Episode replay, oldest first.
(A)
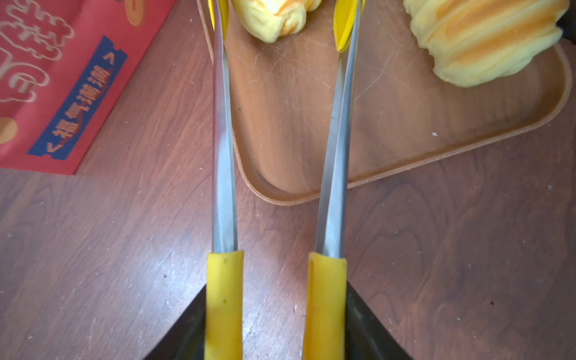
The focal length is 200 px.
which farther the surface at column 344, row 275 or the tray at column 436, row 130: tray at column 436, row 130
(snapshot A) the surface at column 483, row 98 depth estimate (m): 0.142
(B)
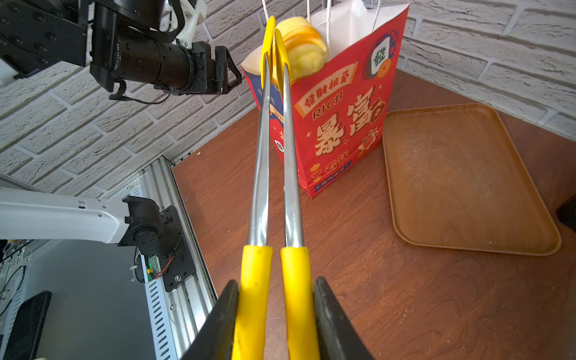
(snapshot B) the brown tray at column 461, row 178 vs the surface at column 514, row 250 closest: surface at column 514, row 250
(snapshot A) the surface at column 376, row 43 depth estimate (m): 0.155
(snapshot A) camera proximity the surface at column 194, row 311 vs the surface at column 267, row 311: surface at column 194, row 311
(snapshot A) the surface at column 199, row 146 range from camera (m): 0.170
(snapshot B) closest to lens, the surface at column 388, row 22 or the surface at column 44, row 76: surface at column 388, row 22
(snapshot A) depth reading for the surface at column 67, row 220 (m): 0.179
